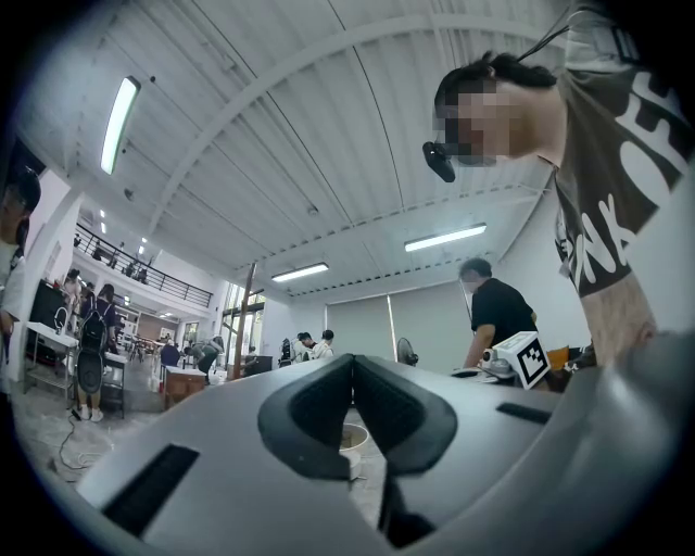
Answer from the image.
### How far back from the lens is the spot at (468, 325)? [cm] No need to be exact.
304 centimeters from the camera.

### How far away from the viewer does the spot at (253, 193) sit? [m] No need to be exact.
Somewhere near 1.66 meters.

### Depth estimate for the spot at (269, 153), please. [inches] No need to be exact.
50 inches or so.

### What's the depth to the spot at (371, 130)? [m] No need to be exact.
Roughly 1.17 meters from the viewpoint.

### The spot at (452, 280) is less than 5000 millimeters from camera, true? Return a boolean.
True

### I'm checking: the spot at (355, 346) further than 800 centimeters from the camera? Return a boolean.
False

